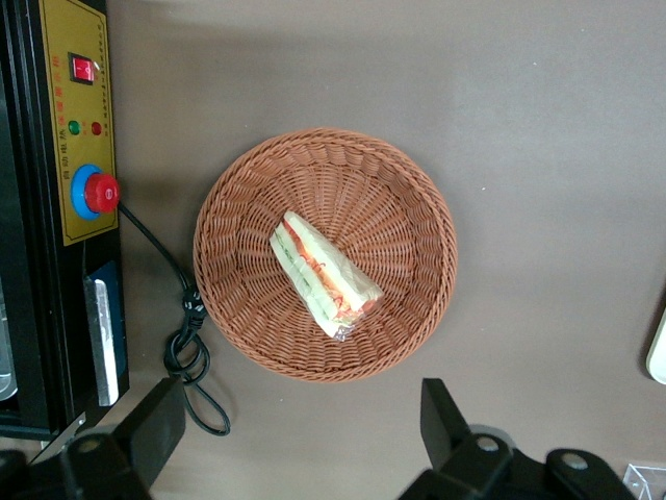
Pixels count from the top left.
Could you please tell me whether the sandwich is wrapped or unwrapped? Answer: The sandwich is wrapped in clear plastic.
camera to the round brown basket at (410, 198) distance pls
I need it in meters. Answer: Its depth is about 0.451 metres.
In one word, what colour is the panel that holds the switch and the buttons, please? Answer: Yellow
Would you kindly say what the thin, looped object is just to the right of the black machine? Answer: A black cable
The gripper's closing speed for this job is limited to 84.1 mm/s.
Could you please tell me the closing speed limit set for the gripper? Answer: The gripper's closing speed is limited to 84.1 mm/s.
